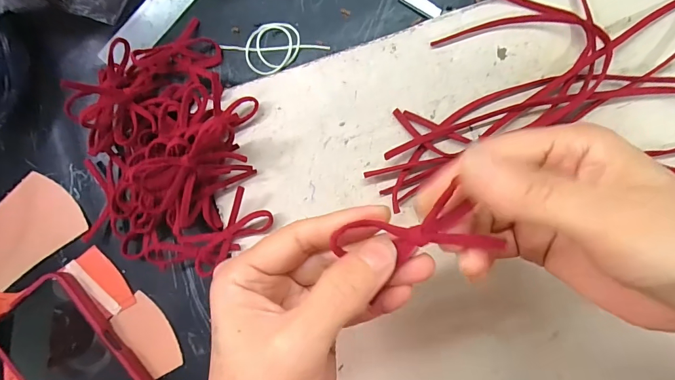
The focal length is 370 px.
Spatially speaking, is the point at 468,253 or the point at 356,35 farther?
the point at 356,35

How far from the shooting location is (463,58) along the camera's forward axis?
10.64 inches

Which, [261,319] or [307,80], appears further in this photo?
[307,80]

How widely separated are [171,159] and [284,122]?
8.4 centimetres

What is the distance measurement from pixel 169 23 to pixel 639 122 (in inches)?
14.43

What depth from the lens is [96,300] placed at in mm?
313

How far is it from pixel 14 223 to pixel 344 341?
29.9 cm

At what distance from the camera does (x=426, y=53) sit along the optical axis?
273mm

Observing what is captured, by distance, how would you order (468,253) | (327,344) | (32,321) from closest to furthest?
1. (327,344)
2. (468,253)
3. (32,321)

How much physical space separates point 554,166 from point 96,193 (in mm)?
341

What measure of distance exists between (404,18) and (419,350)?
253 mm

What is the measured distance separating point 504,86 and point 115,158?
310 mm

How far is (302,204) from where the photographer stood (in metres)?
0.277

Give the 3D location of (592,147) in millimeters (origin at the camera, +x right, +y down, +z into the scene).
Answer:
(101, -17, 148)

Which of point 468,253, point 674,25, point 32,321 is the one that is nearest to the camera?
point 468,253

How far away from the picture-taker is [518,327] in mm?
255

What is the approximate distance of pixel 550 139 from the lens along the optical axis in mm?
155

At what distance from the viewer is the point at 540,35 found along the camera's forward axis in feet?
0.873

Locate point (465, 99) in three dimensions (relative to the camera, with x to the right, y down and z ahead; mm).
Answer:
(92, -65, 269)

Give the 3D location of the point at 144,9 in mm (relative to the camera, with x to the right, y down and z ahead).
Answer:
(-161, -151, 313)

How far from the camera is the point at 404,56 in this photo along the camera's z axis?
275 millimetres

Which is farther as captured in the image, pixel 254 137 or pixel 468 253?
pixel 254 137

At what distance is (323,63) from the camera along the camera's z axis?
0.279 metres
